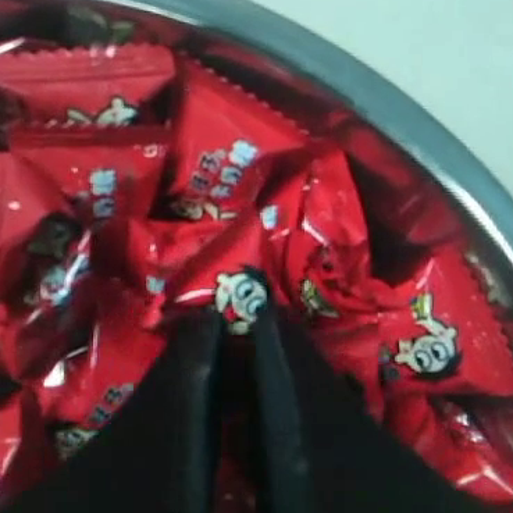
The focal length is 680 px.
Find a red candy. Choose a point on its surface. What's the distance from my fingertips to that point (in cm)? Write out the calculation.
Where the fingertips would meet: pixel (239, 354), depth ≈ 12.0 cm
Red candy: pixel (100, 86), depth ≈ 12.0 cm
Ahead = object depth − fingertip depth = 12.0 − 12.0 = 0.0 cm
Right of the fingertips ≈ -2.4 cm
Down from the fingertips ≈ -4.7 cm
Distance = √(ahead² + right² + down²) = √(0.0² + (-2.4)² + (-4.7)²) = 5.3 cm
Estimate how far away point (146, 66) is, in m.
0.123
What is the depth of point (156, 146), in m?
0.127
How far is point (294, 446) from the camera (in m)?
0.075
